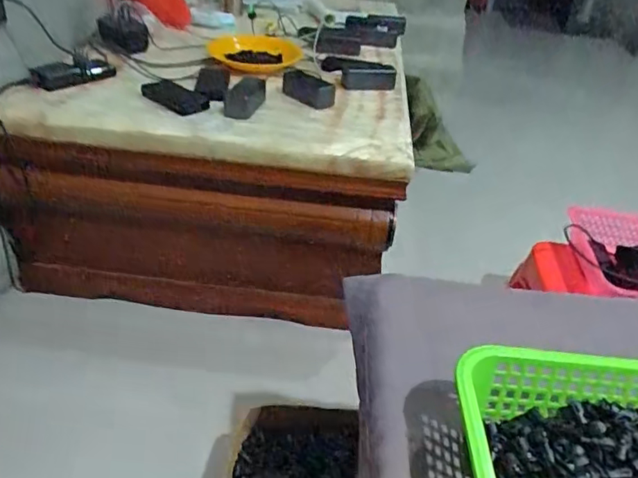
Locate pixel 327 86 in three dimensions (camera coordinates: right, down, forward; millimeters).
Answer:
(18, -322, 1136)

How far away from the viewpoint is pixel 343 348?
1.240 m

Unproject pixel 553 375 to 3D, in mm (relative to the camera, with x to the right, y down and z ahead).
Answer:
(202, 118, 467)

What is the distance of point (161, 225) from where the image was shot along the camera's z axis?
1.145 meters

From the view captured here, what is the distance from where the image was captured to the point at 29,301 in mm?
1244

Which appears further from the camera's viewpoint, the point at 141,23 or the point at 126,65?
the point at 141,23

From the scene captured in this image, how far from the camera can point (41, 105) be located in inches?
42.55

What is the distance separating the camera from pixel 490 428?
459 mm

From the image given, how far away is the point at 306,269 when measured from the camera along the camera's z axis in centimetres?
116.9

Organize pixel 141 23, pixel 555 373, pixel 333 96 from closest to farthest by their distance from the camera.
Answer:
1. pixel 555 373
2. pixel 333 96
3. pixel 141 23

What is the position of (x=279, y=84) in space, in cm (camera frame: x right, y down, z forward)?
(-9.2, -36.5, 127.0)

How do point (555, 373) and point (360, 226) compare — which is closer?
point (555, 373)

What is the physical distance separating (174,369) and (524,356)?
80.0 centimetres

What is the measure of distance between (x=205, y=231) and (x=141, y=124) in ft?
0.827

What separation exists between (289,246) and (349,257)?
13.0 centimetres

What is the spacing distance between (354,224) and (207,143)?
332mm

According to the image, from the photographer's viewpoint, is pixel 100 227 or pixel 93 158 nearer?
pixel 93 158

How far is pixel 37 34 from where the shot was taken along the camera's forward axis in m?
1.133

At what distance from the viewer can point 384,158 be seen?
1.024 m

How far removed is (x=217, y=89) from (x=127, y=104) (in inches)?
7.78

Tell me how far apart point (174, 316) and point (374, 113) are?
2.190ft

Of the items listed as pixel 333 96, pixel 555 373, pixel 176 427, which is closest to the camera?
pixel 555 373

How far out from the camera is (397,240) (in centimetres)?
224.3
